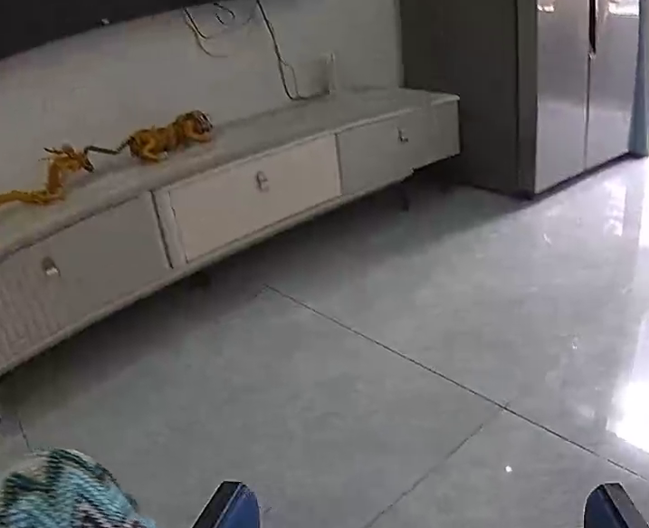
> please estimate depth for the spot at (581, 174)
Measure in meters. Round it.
I'd say 2.2 metres.
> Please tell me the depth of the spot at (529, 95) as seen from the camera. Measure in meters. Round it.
Estimated at 1.8 metres.
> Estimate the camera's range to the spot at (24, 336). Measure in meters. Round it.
I'd estimate 1.2 metres.
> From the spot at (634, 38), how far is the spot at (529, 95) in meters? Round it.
Close to 0.9 metres.
